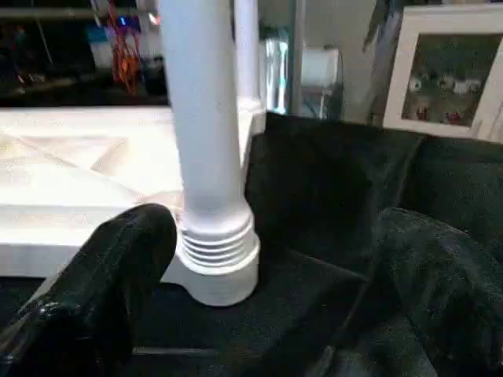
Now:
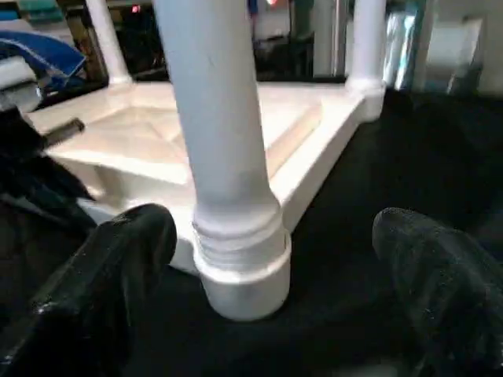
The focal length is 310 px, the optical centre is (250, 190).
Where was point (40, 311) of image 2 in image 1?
on the gripper
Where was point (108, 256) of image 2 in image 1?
on the gripper
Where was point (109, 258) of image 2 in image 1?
on the gripper
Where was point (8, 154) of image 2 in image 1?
out of view
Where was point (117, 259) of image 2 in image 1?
on the gripper
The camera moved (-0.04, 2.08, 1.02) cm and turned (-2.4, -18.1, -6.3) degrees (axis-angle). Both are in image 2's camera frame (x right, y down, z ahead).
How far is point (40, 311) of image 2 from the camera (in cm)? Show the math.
In image 1: it moves with the camera, so can't triangulate
Estimated depth ≈ 5.4 cm
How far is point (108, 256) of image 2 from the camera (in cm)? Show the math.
In image 1: it moves with the camera, so can't triangulate
Estimated depth ≈ 6.8 cm
